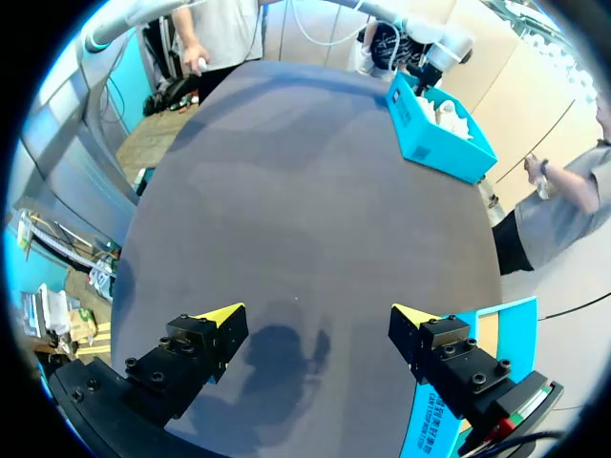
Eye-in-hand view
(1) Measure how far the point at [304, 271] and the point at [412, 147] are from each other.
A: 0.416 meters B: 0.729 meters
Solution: A
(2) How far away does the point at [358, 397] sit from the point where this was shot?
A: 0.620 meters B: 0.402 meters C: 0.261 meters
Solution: C
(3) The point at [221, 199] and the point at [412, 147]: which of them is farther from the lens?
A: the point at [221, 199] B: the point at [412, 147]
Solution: B
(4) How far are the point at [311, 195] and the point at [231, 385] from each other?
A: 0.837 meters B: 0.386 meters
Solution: B
